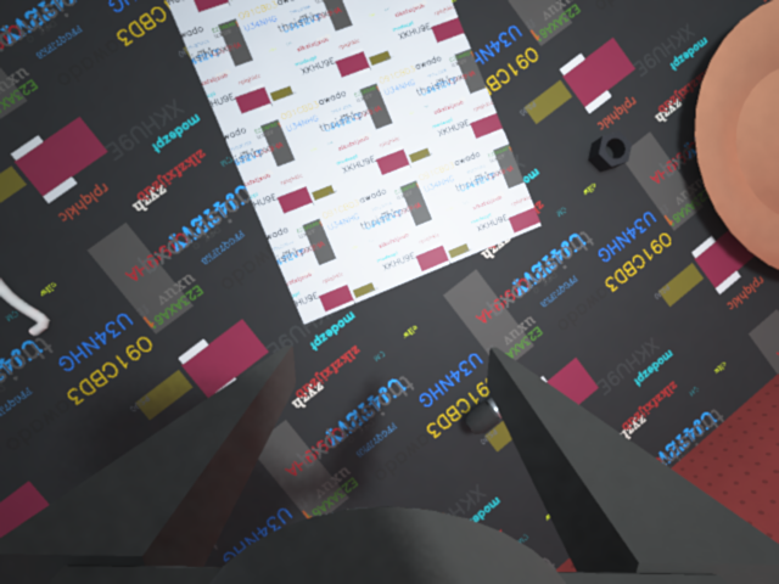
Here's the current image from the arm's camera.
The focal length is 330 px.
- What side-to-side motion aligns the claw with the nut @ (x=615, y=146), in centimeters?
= right: 18.6
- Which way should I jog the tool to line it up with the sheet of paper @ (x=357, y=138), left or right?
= left
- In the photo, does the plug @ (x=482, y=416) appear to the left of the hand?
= no
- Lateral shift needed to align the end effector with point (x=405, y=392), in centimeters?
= right: 1.2
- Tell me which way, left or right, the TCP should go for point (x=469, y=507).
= right
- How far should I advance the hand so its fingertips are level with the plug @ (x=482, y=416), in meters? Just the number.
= 0.098
